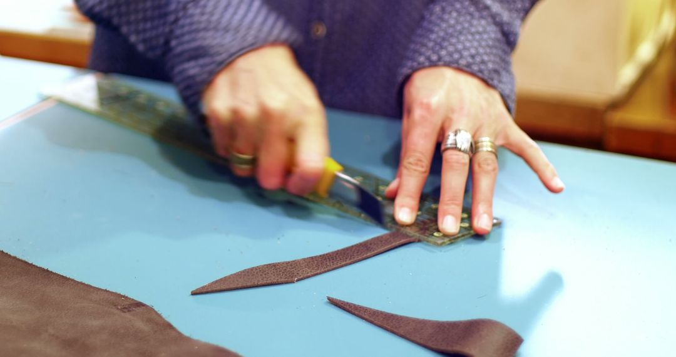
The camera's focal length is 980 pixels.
Operator: What's the distance from my viewpoint to the curved leather piece at [306, 265]? Use m. Round it.
Robot: around 0.77 metres
Operator: Report the depth value at the metal ruler. Use m. Round it.
Robot: around 0.98 metres
Operator: what's the real distance the curved leather piece at [306, 265] to the yellow knife handle at [328, 176]
Use m. Round it.
Robot: around 0.12 metres
Operator: How much greater is the camera distance to point [17, 132] than to point [238, 276]? Use m. Round it.
Robot: around 0.20 metres
